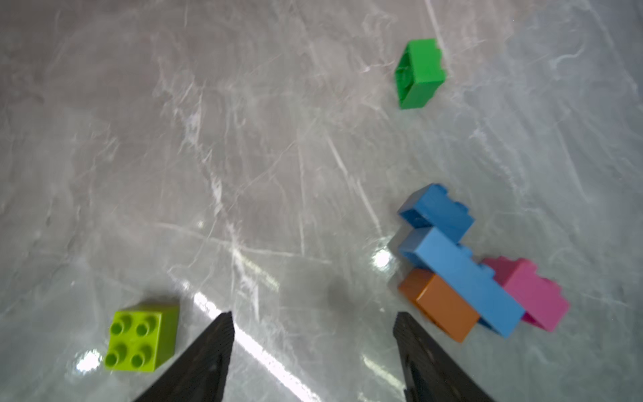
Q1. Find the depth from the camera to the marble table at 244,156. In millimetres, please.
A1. approximately 180 mm

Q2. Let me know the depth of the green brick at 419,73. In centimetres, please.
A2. approximately 15.4 cm

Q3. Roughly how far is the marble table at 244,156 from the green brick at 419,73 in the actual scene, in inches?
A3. approximately 5.5 in

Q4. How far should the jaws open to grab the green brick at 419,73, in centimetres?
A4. approximately 3.9 cm

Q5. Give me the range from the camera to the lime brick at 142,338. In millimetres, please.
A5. approximately 141 mm

